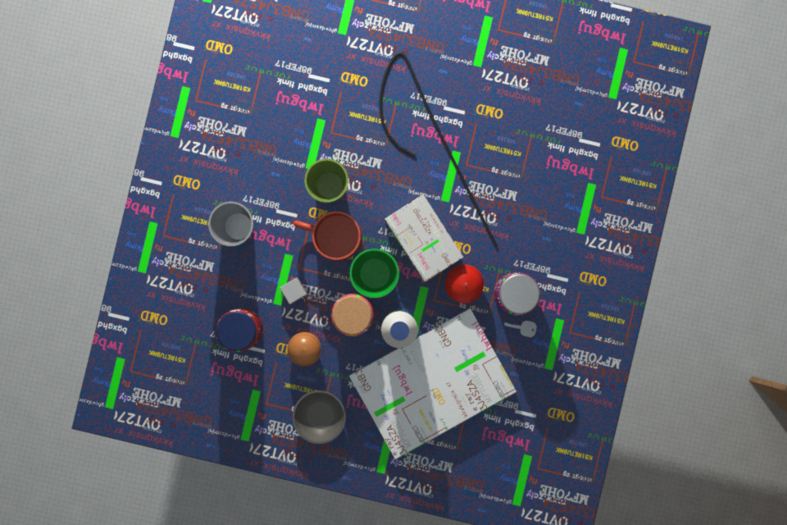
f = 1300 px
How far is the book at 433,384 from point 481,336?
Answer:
~0.4 feet
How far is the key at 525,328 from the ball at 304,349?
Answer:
~1.2 feet
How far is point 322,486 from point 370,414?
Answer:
~0.5 feet
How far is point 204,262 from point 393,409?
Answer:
~1.3 feet
